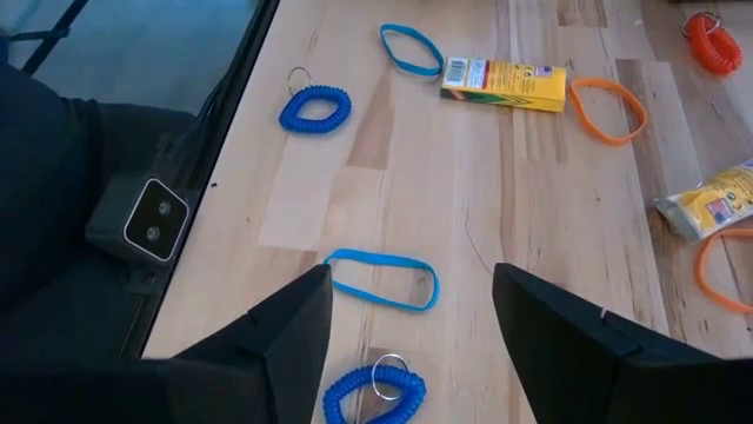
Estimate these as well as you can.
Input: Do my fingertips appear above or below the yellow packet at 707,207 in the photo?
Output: below
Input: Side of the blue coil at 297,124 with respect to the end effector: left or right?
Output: left
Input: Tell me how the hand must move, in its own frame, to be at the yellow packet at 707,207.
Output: 0.191 metres to the right, then 0.025 metres down, then 0.127 metres forward
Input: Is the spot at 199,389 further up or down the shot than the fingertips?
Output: down
